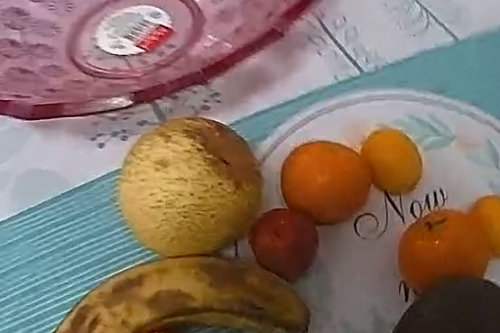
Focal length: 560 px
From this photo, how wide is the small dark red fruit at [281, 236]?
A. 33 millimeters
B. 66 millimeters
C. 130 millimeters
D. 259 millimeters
A
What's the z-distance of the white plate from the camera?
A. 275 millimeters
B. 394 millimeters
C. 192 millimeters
A
